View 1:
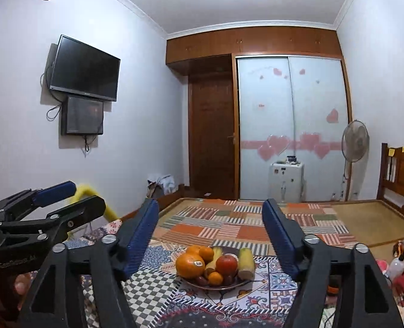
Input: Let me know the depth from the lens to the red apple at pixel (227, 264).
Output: Roughly 0.37 metres.
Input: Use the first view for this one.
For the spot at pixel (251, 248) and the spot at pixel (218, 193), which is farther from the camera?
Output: The spot at pixel (218, 193).
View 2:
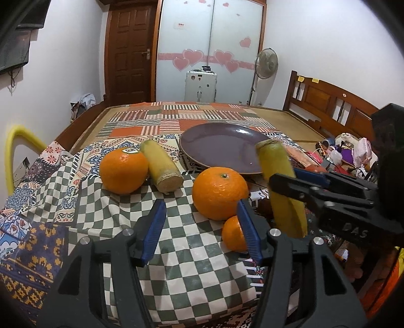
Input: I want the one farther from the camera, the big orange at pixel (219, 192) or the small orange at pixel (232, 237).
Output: The big orange.
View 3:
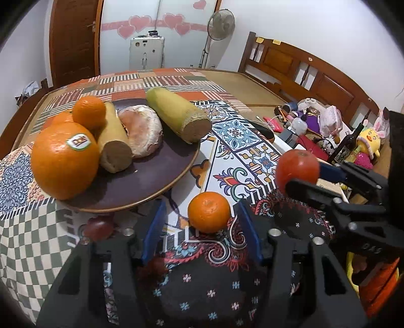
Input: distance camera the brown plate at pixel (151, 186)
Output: Roughly 0.12 metres.
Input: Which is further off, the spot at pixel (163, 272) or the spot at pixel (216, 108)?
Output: The spot at pixel (216, 108).
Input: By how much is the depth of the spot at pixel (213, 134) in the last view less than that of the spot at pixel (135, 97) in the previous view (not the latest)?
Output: 2.15 metres.
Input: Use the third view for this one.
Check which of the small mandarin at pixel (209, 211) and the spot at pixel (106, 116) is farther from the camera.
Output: The spot at pixel (106, 116).
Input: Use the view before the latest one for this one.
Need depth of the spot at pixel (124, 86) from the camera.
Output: Roughly 2.21 metres.
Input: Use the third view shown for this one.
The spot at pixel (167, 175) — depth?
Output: Roughly 0.14 metres.
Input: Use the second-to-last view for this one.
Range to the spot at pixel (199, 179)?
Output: Roughly 0.17 metres.
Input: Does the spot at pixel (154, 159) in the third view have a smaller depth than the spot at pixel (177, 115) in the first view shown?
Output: Yes.
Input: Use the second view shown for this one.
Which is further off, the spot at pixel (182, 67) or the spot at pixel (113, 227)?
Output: The spot at pixel (182, 67).
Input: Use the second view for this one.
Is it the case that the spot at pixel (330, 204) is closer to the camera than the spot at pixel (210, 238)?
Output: Yes.
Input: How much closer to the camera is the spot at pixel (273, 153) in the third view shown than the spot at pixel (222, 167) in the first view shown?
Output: 2.82 metres.
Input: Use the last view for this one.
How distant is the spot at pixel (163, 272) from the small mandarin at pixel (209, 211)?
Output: Roughly 0.06 metres.
